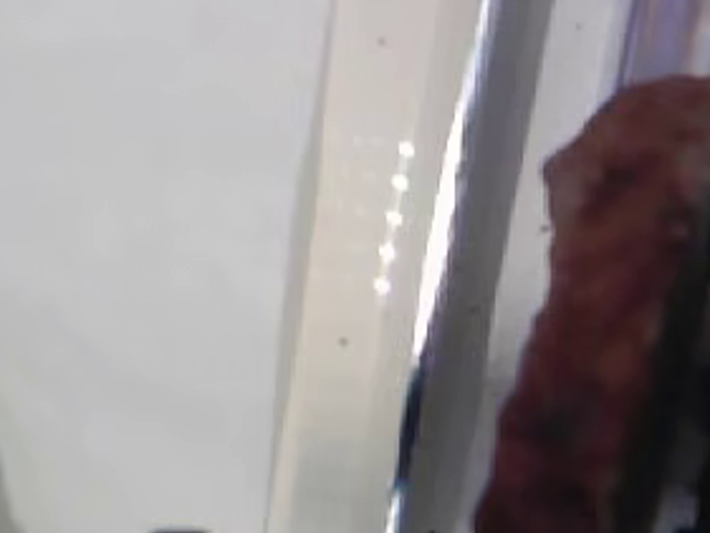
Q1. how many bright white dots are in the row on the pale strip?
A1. five

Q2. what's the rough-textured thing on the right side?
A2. It's a reddish-brown, lumpy piece that looks like meat, though I can't say for sure what it is.

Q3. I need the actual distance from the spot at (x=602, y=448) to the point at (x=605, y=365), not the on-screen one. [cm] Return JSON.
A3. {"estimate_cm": 0.7}

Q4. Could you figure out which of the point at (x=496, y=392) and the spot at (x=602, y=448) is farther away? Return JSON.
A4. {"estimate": "point at (x=496, y=392)"}

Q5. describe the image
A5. A blurry close-up of a plain white area on the left, a cream strip with a row of bright spots, a shiny reflective edge beside it, and a rough reddish-brown object on the right.

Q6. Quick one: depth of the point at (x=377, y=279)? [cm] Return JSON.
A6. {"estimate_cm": 20.3}

